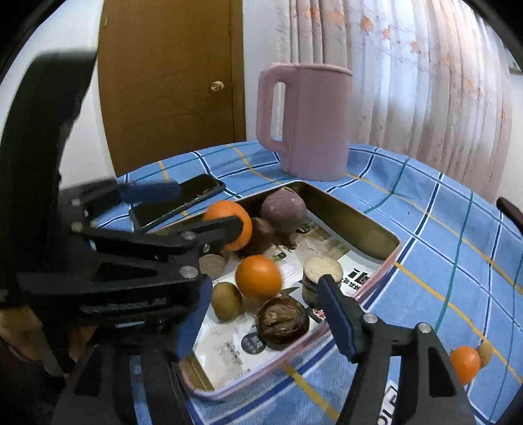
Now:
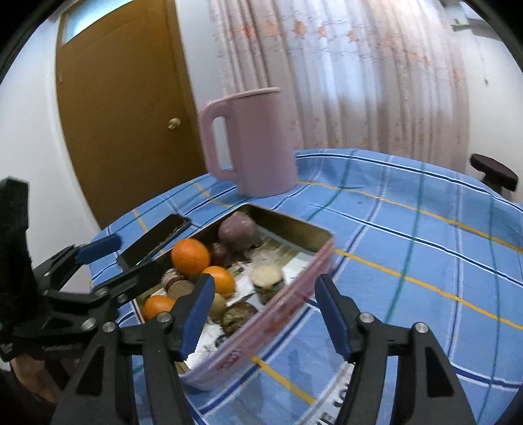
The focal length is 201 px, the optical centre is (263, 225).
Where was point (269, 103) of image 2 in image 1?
[338, 82]
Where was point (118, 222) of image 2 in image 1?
[139, 172]
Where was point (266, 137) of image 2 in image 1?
[328, 118]
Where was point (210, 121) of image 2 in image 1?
[271, 84]
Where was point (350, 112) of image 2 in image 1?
[397, 120]
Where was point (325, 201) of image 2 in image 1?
[374, 201]
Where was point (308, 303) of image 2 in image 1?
hidden
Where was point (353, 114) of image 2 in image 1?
[399, 123]
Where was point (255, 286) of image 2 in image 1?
[307, 280]
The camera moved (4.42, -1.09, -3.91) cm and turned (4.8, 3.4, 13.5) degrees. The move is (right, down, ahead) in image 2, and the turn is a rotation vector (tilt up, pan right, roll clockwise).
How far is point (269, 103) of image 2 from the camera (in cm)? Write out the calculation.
Match in image 1: (338, 82)
Lens distortion: too large to triangulate
Depth by eye ~ 31.6 cm
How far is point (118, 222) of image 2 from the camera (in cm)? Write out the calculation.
Match in image 1: (139, 172)
Lens distortion: too large to triangulate
Depth by eye ~ 37.5 cm
